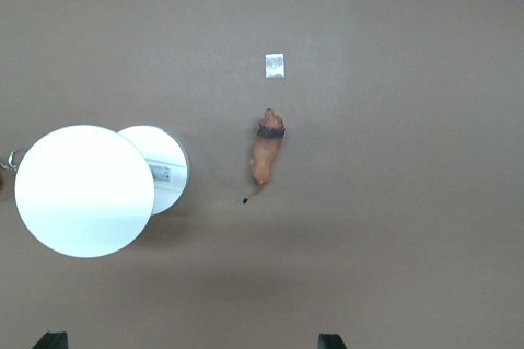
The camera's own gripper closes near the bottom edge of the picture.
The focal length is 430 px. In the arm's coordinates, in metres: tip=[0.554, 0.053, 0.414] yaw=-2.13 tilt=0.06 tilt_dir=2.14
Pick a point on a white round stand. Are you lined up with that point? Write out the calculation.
White round stand: pixel (165, 155)
Where the gripper would land: (222, 183)
Error right in the image ≈ -0.071 m
Error up in the image ≈ 0.042 m
Image right, in the arm's axes = (cos(yaw), sin(yaw)) = (cos(-2.13), sin(-2.13)) = (-0.531, -0.848)
Image up, in the arm's axes = (-sin(yaw), cos(yaw)) = (0.848, -0.531)
Move = error right × image right + error up × image up = -0.071 × (-0.531, -0.848) + 0.042 × (0.848, -0.531) = (0.073, 0.038) m
New position = tip + move = (0.554, 0.053) + (0.073, 0.038) = (0.627, 0.091) m
Length of the move = √(0.073² + 0.038²) = 0.082 m
Lined up (within 0.02 m)? 0.082 ≥ 0.02, so no
